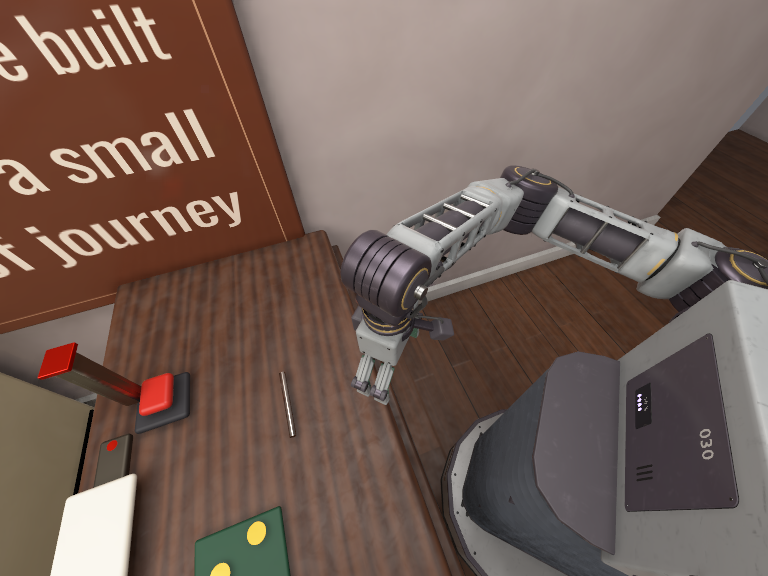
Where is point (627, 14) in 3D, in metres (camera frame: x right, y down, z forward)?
(0.768, -0.862, 0.984)

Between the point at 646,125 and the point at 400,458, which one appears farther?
the point at 646,125

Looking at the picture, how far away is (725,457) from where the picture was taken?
33.1cm

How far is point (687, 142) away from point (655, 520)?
2018mm

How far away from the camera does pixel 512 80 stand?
1.019 meters

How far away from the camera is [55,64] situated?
1.944 feet

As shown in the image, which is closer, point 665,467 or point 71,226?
point 665,467

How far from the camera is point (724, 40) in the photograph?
3.920 feet

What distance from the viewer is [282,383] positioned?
78.0 cm

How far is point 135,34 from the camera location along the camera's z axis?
1.965 feet

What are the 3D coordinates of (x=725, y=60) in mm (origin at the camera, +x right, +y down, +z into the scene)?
(1393, -928, 1274)

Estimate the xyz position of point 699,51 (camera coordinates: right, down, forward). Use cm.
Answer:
(120.6, -90.4, 119.3)

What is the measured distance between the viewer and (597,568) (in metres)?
0.612

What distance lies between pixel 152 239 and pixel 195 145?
1.104ft

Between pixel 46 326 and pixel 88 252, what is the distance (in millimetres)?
491

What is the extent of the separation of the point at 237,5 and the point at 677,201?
3023 millimetres

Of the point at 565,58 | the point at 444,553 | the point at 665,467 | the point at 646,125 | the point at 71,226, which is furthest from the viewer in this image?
the point at 646,125

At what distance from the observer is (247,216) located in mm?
976

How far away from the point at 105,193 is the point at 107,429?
0.579 metres

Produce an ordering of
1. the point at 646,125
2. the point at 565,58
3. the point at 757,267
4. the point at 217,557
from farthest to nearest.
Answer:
the point at 646,125 > the point at 565,58 > the point at 217,557 > the point at 757,267

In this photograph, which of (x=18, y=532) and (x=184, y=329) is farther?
(x=18, y=532)

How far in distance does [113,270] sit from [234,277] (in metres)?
0.350

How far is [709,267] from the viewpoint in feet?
1.575
